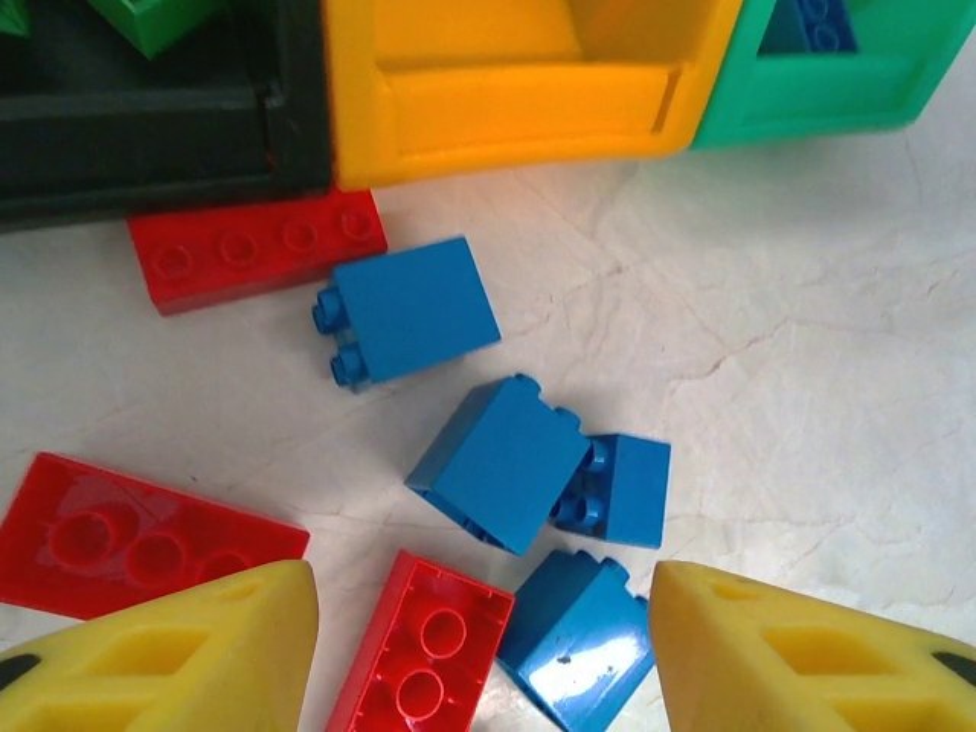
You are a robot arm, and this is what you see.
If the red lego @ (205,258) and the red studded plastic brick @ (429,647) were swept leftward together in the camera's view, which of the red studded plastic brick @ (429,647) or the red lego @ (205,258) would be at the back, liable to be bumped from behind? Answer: The red studded plastic brick.
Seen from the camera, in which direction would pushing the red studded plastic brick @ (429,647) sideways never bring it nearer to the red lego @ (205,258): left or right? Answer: Right.
